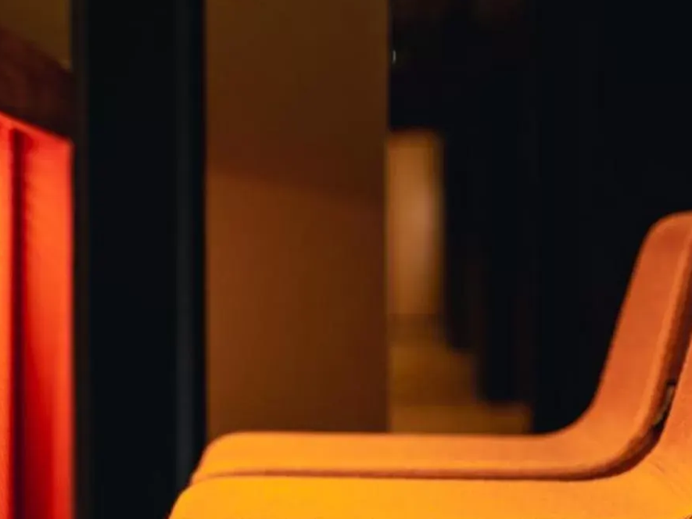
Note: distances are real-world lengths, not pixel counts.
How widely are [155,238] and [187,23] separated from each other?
485 mm

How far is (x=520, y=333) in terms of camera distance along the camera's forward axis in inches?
332

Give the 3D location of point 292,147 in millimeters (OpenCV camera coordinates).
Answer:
(-75, -156, 2006)

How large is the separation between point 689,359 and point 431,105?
1226cm

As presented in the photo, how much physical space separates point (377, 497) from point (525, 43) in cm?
873

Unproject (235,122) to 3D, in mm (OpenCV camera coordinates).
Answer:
(-155, -192, 2010)

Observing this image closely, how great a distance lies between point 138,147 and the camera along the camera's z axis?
297 centimetres

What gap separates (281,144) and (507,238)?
7762 millimetres

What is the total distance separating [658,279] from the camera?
5.93 ft

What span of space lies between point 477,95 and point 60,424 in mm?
10206

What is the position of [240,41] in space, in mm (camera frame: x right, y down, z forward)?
(-149, -306, 2017)

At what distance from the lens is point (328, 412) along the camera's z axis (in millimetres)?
1971

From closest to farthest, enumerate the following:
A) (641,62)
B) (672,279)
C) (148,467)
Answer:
(672,279) < (148,467) < (641,62)

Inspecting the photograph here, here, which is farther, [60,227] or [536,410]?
[536,410]

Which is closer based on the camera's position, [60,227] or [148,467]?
[60,227]

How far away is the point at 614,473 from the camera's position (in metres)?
1.46

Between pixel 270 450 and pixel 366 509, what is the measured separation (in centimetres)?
50

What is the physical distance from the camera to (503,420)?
8.49m

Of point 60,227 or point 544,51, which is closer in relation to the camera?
point 60,227

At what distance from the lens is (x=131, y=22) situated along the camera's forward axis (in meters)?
2.97

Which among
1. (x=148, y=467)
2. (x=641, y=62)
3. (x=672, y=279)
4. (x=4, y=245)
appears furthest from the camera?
(x=641, y=62)

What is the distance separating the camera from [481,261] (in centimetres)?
1113

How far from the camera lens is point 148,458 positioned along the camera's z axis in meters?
2.92
